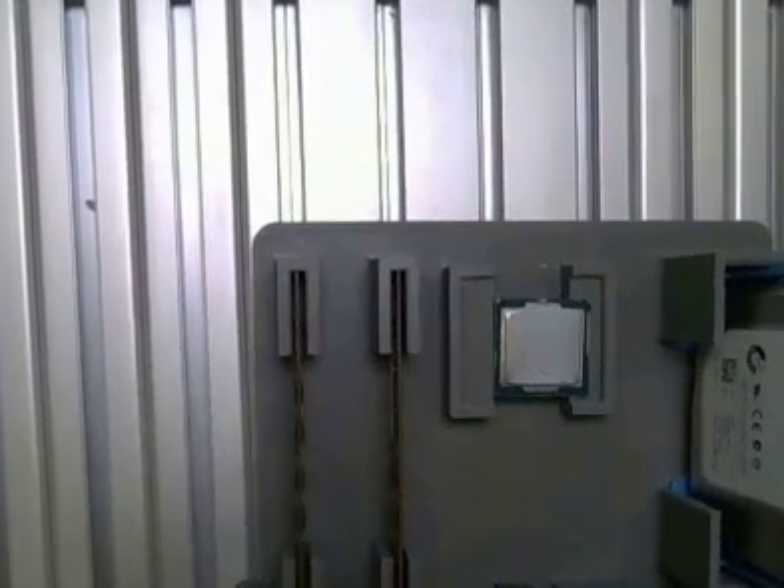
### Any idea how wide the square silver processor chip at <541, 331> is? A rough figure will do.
32 mm.

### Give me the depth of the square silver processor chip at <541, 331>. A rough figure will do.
295 mm.

